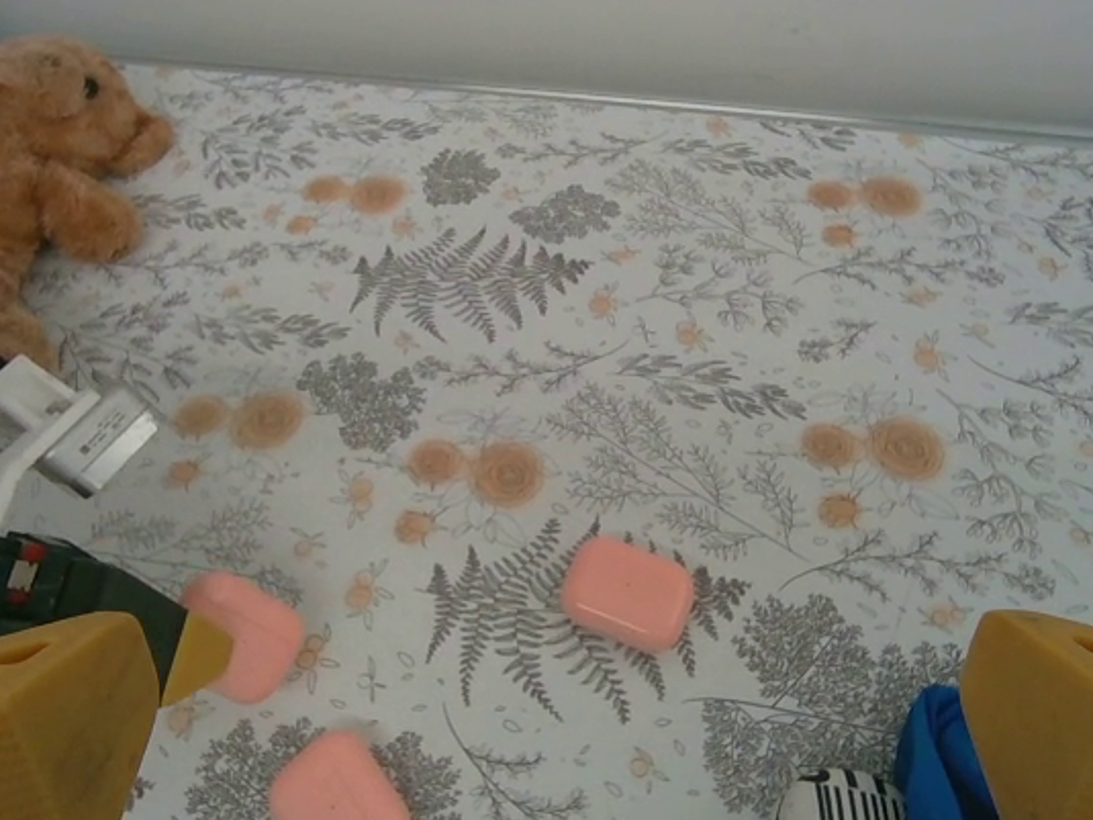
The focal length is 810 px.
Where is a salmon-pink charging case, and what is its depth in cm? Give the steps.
Location: (626, 594)
Opposite edges: (568, 570), (686, 617)
Size in the image = √((686 - 568)² + (617 - 570)²) = 127 px
Physical size ≈ 5.9 cm
Depth = focal length × physical size / size in the image = 810 × 5.9 / 127 = 37.6 cm
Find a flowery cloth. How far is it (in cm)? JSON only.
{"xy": [444, 334], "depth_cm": 50.0}
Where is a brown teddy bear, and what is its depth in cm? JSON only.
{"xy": [45, 119], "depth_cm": 54.7}
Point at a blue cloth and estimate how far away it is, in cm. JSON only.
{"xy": [953, 818], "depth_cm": 29.0}
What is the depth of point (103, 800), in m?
0.086
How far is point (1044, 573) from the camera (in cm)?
38.9
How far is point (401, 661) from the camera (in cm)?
38.2
